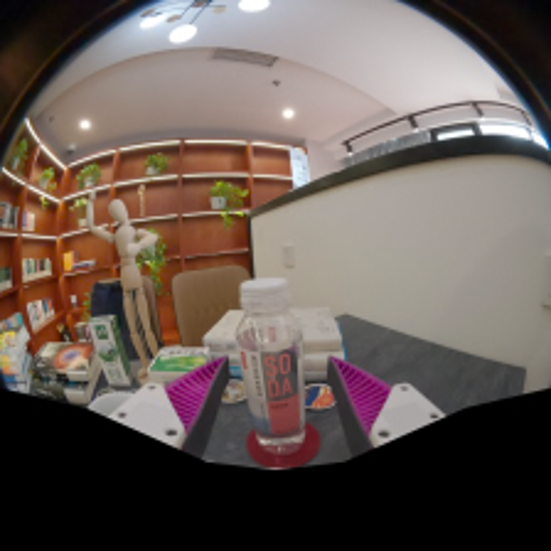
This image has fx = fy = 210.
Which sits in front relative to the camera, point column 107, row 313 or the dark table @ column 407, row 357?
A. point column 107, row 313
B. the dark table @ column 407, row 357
B.

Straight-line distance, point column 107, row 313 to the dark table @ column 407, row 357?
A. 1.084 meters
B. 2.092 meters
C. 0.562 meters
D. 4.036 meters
A.

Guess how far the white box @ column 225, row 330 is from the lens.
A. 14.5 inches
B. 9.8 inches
A.

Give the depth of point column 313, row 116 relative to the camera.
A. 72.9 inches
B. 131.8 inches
A.

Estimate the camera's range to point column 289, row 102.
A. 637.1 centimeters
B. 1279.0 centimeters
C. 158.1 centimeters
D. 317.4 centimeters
C.

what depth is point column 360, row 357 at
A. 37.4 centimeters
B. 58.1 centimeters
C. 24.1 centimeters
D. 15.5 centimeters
A.

